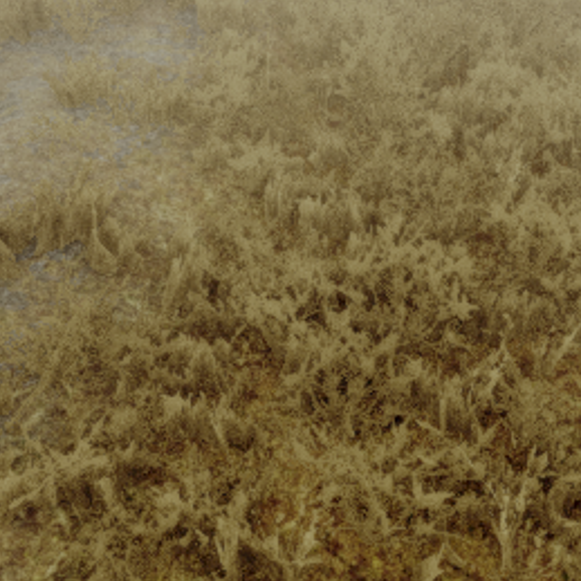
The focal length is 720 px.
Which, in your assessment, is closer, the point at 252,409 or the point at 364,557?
the point at 364,557

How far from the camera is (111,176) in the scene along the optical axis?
16.1 feet

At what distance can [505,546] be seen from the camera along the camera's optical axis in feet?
9.80

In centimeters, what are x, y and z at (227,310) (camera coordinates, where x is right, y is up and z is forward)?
(-30, -8, 401)

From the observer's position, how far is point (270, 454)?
3.68 m

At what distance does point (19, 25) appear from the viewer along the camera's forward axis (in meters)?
5.91

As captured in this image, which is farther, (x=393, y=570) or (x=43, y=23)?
(x=43, y=23)

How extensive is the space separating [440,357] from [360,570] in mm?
1197

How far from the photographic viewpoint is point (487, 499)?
3259mm

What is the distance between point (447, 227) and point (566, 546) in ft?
6.18

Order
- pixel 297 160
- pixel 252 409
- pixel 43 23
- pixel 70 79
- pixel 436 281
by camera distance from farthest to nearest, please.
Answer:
1. pixel 43 23
2. pixel 70 79
3. pixel 297 160
4. pixel 252 409
5. pixel 436 281

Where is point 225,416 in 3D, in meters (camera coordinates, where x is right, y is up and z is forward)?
(-0.26, -0.55, 3.53)

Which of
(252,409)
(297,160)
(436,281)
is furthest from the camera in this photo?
(297,160)

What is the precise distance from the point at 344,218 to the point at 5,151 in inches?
90.3

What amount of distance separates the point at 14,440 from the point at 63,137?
7.34 feet

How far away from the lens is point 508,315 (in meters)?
3.70

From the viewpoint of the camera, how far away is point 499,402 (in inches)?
149

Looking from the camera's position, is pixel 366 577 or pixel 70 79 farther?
pixel 70 79

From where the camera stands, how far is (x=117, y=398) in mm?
3912

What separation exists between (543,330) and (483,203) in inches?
33.3

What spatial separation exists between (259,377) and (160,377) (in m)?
0.49

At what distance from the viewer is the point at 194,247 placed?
13.9ft

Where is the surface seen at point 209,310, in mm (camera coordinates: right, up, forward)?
(-394, -82, 4000)
